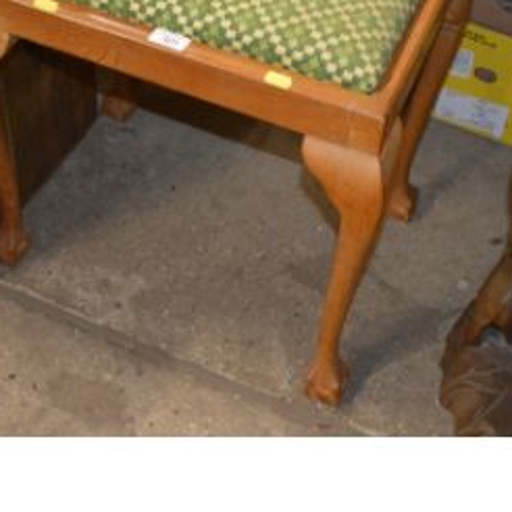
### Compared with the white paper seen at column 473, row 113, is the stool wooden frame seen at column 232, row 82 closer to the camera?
yes

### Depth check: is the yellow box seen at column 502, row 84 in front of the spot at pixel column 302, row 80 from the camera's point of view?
no

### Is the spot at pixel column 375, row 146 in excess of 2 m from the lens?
no

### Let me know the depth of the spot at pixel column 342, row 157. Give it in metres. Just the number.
1.459

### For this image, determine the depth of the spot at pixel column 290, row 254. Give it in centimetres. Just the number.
186.5

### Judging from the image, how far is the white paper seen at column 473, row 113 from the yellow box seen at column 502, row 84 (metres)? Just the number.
0.076

